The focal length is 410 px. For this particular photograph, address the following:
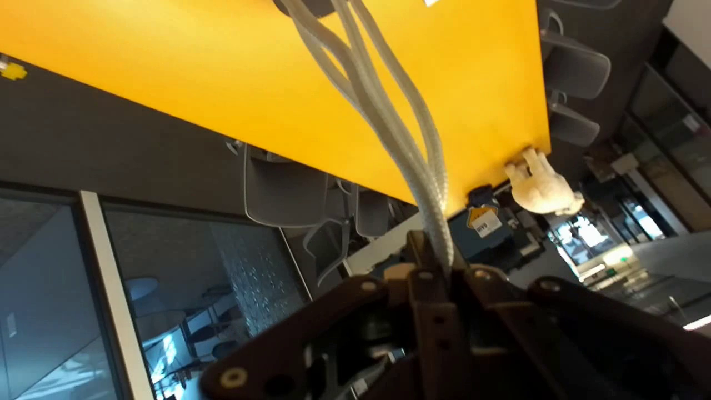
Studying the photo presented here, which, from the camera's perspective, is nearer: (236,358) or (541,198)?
(236,358)

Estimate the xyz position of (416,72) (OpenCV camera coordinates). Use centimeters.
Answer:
(20.2, -43.6, 136.9)

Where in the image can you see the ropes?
(389, 128)

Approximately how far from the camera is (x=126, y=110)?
7.066 feet

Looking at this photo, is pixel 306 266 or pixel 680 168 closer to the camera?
pixel 306 266

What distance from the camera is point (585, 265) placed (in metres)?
8.01

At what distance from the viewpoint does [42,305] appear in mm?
2427

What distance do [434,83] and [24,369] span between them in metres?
2.74

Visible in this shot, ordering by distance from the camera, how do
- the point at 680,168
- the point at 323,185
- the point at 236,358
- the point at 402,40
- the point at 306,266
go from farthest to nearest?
the point at 680,168 → the point at 306,266 → the point at 323,185 → the point at 402,40 → the point at 236,358

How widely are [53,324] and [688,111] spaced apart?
7.68 m

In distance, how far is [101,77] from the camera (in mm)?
828

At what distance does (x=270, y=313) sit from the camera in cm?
343.0

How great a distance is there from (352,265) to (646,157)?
20.397ft

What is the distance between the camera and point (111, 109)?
6.931 ft

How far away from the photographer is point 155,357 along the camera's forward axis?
3.82 meters

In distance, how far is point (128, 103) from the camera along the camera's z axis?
6.973 feet

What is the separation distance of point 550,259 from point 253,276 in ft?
21.08

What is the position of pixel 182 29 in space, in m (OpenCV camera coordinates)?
(-0.350, -0.346, 0.818)
